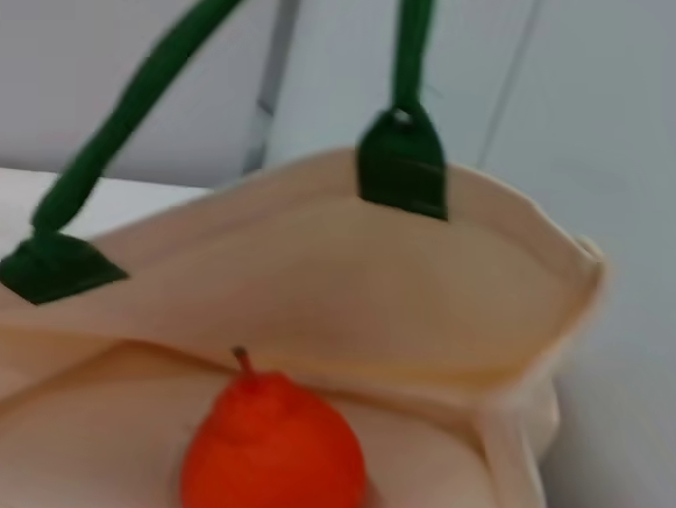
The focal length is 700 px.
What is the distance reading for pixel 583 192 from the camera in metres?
0.432

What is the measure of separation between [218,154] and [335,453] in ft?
1.885

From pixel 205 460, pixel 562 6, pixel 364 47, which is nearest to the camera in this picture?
pixel 205 460

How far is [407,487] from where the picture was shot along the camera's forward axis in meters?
0.360

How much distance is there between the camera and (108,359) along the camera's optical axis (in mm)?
417

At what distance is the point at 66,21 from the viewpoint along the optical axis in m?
0.694

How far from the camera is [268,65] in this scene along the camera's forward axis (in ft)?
2.676

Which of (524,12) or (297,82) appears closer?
(524,12)

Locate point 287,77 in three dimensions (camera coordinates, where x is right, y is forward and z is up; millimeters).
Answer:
(-57, 814, 202)

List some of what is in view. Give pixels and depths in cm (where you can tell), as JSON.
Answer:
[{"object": "handbag", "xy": [314, 298]}, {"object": "orange", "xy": [272, 465], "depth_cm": 30.5}]

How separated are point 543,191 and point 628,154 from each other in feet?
0.219

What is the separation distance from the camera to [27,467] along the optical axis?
337 millimetres

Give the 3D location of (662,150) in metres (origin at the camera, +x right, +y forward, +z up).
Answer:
(0.176, 0.386, 0.056)

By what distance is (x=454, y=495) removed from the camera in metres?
0.355

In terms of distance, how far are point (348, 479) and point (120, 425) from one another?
0.133 metres

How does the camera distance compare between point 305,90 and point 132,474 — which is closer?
point 132,474

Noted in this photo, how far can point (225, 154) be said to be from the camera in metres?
0.839

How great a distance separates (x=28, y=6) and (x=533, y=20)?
1.543 feet
